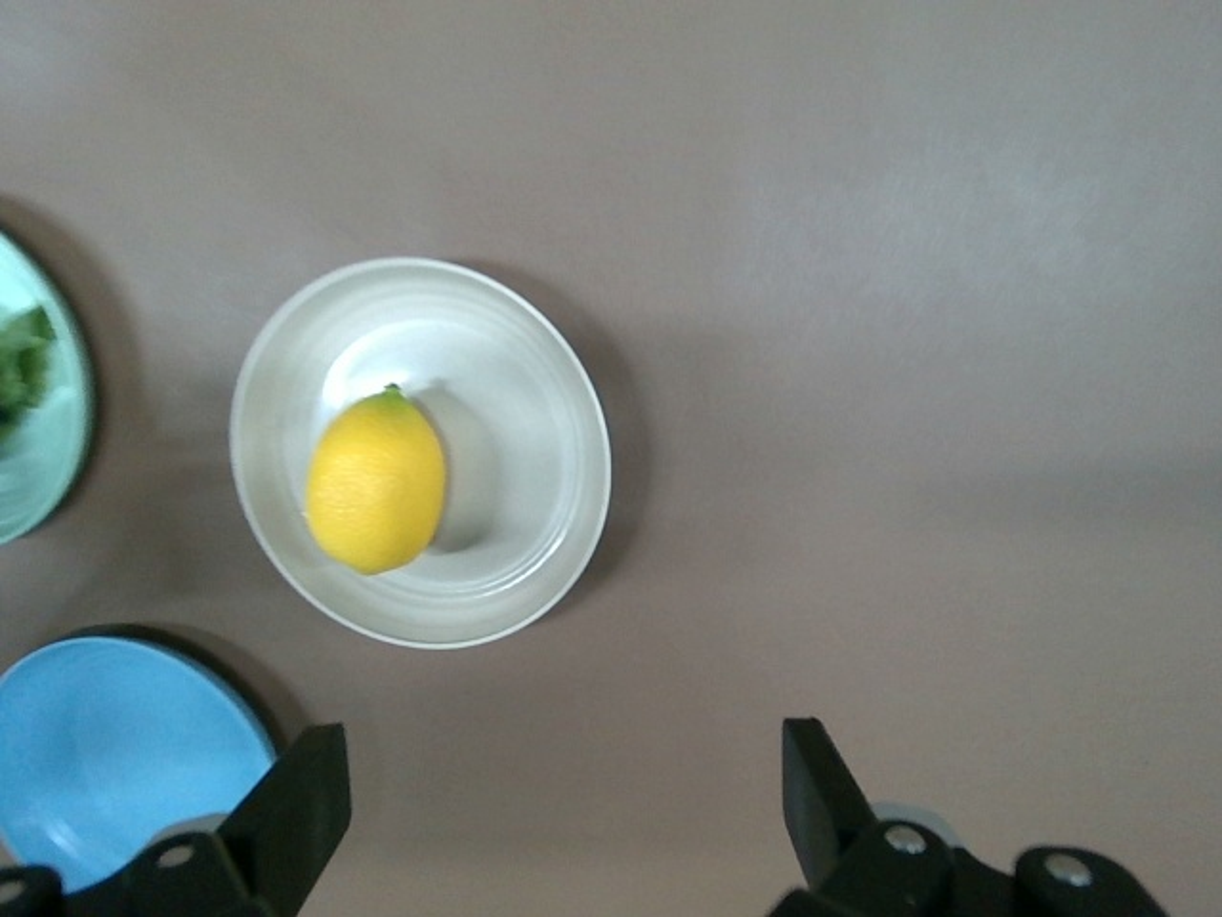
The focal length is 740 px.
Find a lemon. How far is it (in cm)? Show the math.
Position in the image: (375, 486)
Opposite edges: (332, 422), (419, 552)
Span in pixels = √((419 − 332)² + (552 − 422)²) = 156 px
True span ≈ 7.3 cm
Depth = focal length × true span ÷ span in pixels = 740 × 7.3 ÷ 156 = 34.6 cm
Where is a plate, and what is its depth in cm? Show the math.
Position in the image: (422, 325)
Opposite edges: (421, 258), (421, 646)
Span in pixels = 646 − 258 = 388 px
True span ≈ 19.9 cm
Depth = focal length × true span ÷ span in pixels = 740 × 19.9 ÷ 388 = 38.0 cm
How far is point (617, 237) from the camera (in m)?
0.359
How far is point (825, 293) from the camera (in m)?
0.348
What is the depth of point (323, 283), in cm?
36.0
